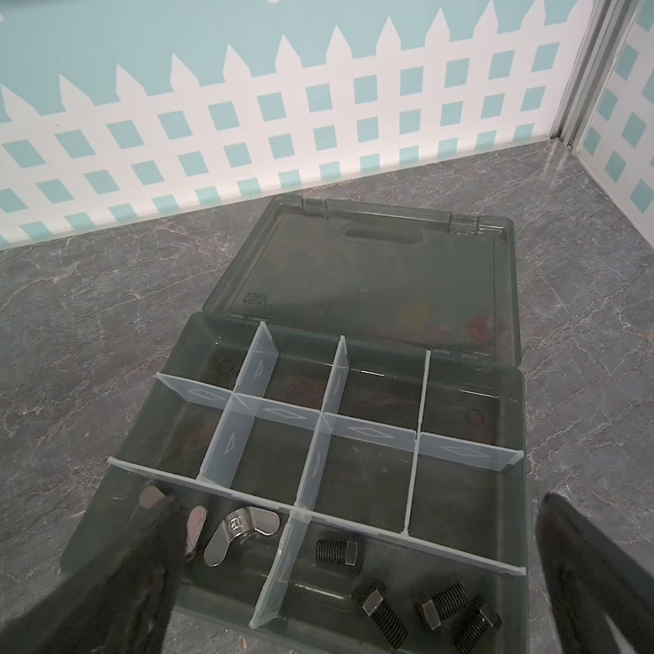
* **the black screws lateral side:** right
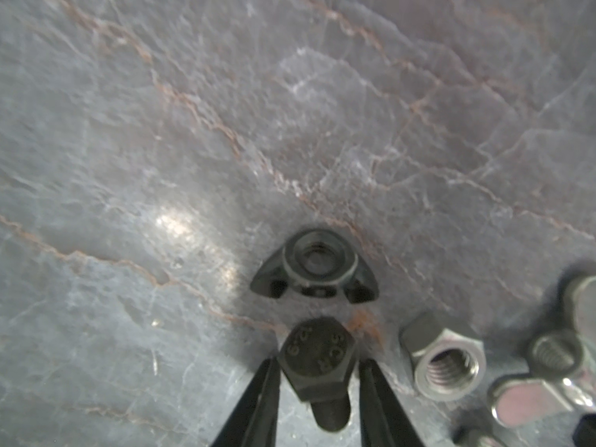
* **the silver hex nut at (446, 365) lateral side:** right
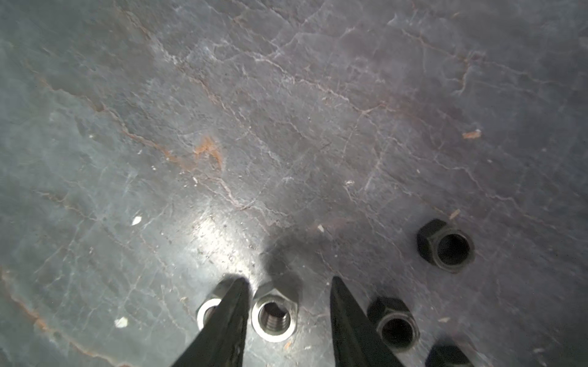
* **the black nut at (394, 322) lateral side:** right
